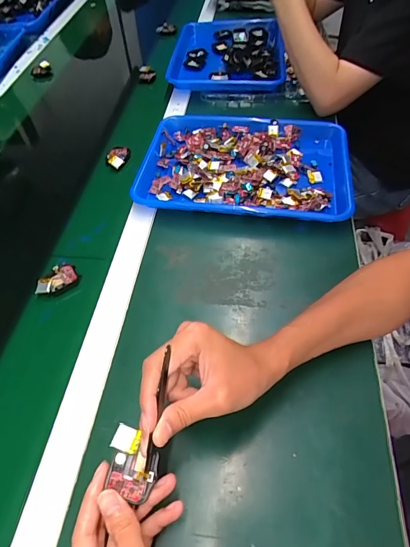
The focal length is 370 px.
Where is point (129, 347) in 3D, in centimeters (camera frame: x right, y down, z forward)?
(-8.9, 8.8, 44.3)

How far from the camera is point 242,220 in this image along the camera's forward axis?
580 mm

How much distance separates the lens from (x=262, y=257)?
1.693 feet

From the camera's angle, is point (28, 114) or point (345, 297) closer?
point (345, 297)

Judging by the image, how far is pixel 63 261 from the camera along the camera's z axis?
52.1cm

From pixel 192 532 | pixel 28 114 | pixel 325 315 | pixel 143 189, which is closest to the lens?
pixel 192 532

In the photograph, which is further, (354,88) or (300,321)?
(354,88)

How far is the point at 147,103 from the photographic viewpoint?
937mm

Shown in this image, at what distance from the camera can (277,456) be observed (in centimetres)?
36.2

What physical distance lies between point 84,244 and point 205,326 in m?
0.307

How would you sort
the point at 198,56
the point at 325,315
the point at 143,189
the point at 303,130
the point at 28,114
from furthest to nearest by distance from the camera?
1. the point at 28,114
2. the point at 198,56
3. the point at 303,130
4. the point at 143,189
5. the point at 325,315

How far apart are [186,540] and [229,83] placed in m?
0.766

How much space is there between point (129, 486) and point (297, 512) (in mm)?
155

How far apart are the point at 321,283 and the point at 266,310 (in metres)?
0.085

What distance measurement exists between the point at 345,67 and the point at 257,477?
0.672 metres

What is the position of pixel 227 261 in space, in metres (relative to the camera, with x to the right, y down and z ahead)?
(0.032, -0.016, 0.515)

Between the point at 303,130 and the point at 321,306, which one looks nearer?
the point at 321,306

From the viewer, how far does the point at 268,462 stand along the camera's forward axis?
14.15 inches

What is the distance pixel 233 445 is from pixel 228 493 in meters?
0.041

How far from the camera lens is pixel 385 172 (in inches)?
32.93

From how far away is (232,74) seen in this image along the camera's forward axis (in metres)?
0.784

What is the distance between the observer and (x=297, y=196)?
1.834ft

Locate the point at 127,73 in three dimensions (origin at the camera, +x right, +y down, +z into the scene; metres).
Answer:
(-0.374, -0.958, 1.793)
